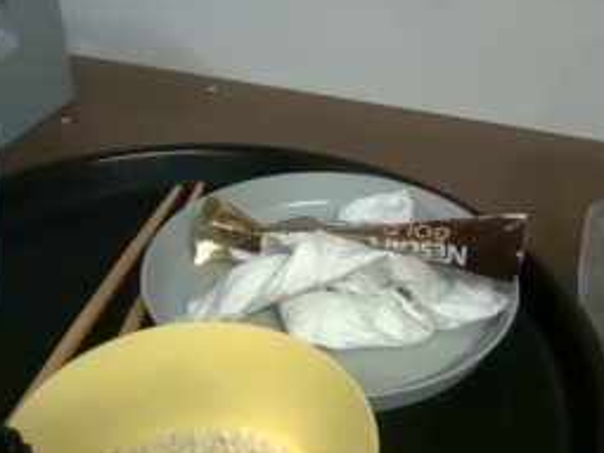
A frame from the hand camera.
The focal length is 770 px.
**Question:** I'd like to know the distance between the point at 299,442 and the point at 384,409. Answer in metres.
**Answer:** Straight line: 0.051 m.

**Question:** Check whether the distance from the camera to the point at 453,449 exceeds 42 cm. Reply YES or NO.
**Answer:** NO

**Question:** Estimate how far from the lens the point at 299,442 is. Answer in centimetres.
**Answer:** Roughly 29.8 cm from the viewpoint.

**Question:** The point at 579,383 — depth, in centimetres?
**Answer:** 33.7 cm, roughly.

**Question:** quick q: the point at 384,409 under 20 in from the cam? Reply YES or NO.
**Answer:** YES

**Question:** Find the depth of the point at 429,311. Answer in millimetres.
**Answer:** Roughly 378 mm.

